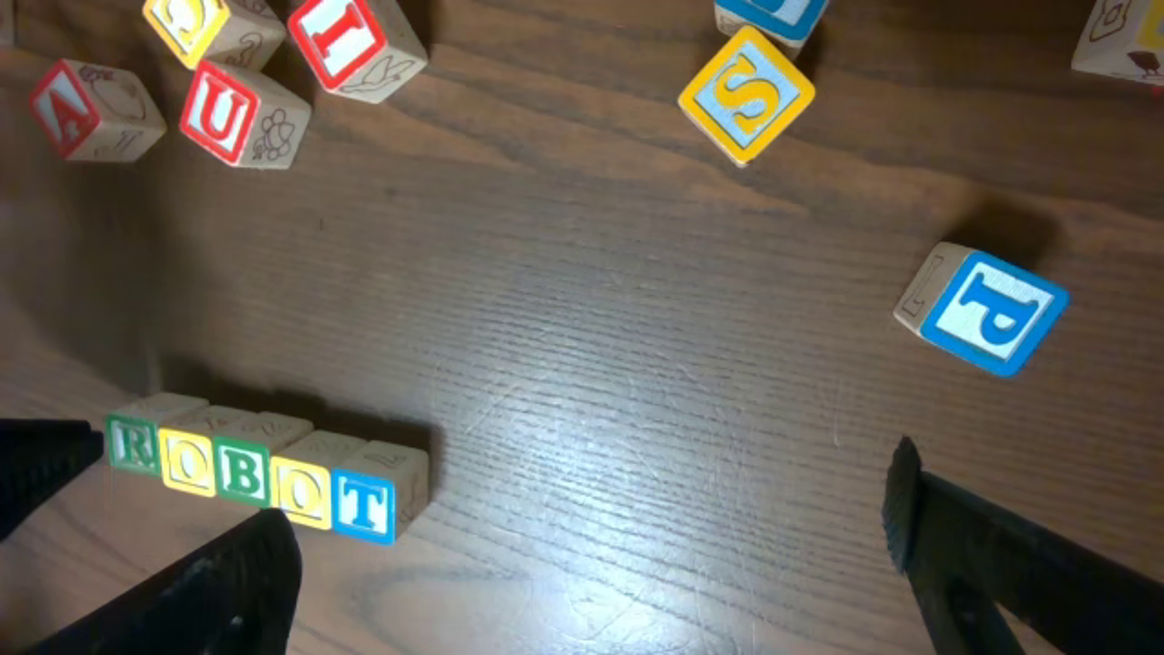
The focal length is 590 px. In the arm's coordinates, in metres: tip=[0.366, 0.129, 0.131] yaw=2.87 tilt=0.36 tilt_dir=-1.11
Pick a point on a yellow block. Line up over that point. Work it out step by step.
Yellow block: at (188, 452)
Where the gripper would land: (666, 358)
Gap right in the image ≈ -0.208 m
Gap up in the image ≈ -0.051 m
Image right, in the arm's axes = (cos(yaw), sin(yaw)) = (cos(2.87), sin(2.87)) = (-0.963, 0.268)
Image up, in the arm's axes = (-sin(yaw), cos(yaw)) = (-0.268, -0.963)
Move = gap right · image right + gap up · image up = -0.208 · (-0.963, 0.268) + (-0.051) · (-0.268, -0.963) = (0.214, -0.007) m
Goal = tip + move = (0.366, 0.129) + (0.214, -0.007) = (0.580, 0.122) m
Distance to move = √(0.214² + (-0.007)²) = 0.214 m
Lined up before the move (within 0.02 m)? 0.214 ≥ 0.02, so no
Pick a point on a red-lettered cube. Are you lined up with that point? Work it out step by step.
Red-lettered cube: at (244, 117)
Where the gripper would land: (666, 358)
Gap right in the image ≈ -0.154 m
Gap up in the image ≈ 0.089 m
Image right, in the arm's axes = (cos(yaw), sin(yaw)) = (cos(2.87), sin(2.87)) = (-0.963, 0.268)
Image up, in the arm's axes = (-sin(yaw), cos(yaw)) = (-0.268, -0.963)
Move = gap right · image right + gap up · image up = -0.154 · (-0.963, 0.268) + 0.089 · (-0.268, -0.963) = (0.124, -0.127) m
Goal = tip + move = (0.366, 0.129) + (0.124, -0.127) = (0.490, 0.002) m
Distance to move = √(0.124² + (-0.127)²) = 0.177 m
Lined up (within 0.02 m)? 0.177 ≥ 0.02, so no
